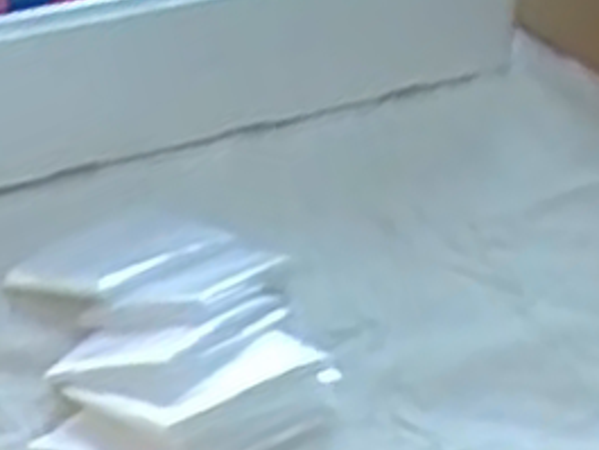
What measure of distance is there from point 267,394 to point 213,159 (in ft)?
0.650

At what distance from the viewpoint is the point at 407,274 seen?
0.649 meters

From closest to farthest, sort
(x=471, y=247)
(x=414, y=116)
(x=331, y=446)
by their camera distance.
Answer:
1. (x=331, y=446)
2. (x=471, y=247)
3. (x=414, y=116)

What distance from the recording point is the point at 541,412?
578 millimetres

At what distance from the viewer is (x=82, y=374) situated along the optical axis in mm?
566

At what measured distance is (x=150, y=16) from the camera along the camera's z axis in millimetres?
699

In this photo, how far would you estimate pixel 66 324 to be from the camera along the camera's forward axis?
1.981 ft

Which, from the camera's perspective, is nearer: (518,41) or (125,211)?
(125,211)

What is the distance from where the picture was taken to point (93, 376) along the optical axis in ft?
1.848

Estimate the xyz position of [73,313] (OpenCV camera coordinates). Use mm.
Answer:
(-94, 37, 608)

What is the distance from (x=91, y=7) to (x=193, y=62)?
0.193 feet

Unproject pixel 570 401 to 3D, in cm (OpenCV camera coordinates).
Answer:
(10.4, 6.8, 58.4)

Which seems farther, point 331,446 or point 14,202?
point 14,202

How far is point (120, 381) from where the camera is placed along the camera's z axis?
557 millimetres

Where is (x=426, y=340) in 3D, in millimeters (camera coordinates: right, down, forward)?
(52, 47, 615)

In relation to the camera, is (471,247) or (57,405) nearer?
(57,405)

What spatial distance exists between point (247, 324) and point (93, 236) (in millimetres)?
110

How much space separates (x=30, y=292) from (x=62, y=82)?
119 millimetres

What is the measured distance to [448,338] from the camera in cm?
61.6

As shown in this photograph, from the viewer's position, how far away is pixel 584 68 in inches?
32.09

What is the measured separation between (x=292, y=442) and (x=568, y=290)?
155 millimetres

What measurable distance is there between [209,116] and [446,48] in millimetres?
133

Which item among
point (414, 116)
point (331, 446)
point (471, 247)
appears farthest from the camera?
point (414, 116)
